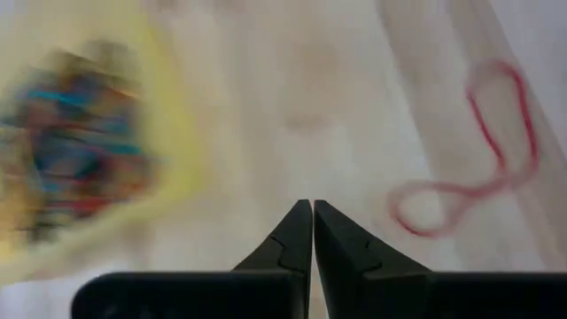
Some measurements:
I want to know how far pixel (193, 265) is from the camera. About 21.5 centimetres.
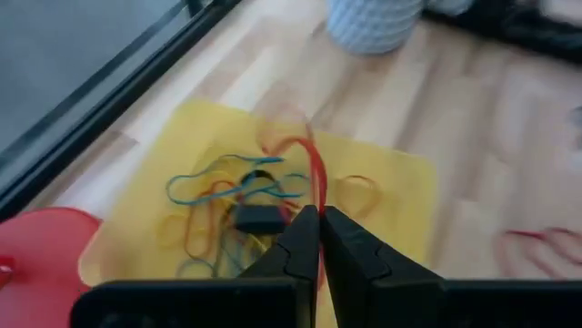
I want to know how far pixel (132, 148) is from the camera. About 34.8 centimetres.
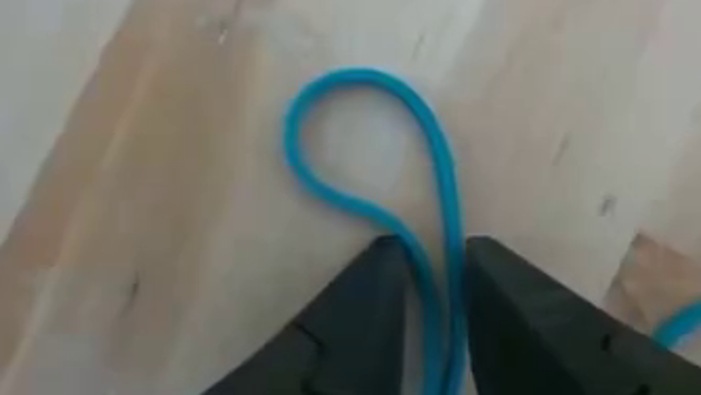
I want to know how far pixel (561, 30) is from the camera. About 10.6 centimetres.
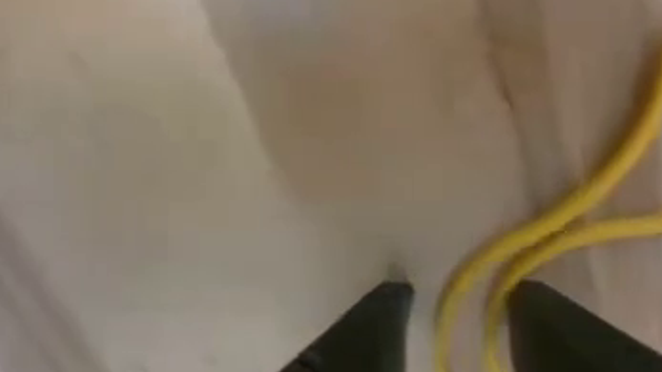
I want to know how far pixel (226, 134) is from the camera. About 8.1 centimetres.
